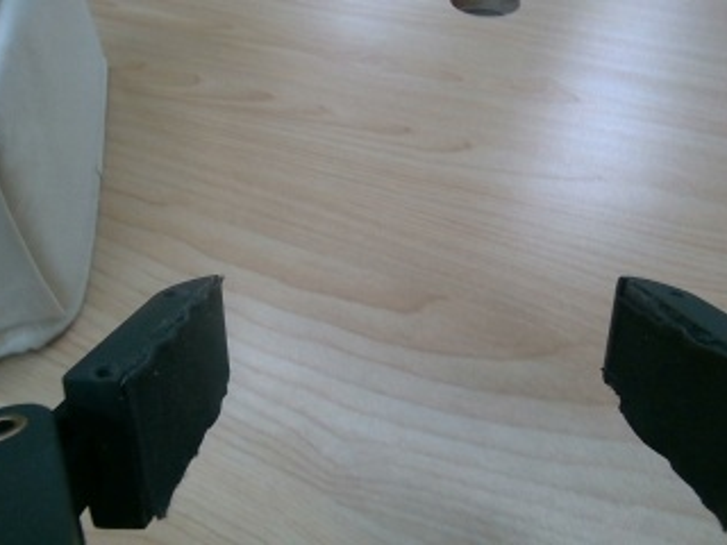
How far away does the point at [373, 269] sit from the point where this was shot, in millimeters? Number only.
207
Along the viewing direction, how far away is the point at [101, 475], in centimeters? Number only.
6.5
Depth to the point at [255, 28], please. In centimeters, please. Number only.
33.5
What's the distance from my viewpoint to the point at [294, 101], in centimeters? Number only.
28.3
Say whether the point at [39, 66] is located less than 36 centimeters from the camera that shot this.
Yes.
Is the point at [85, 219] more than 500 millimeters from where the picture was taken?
No.
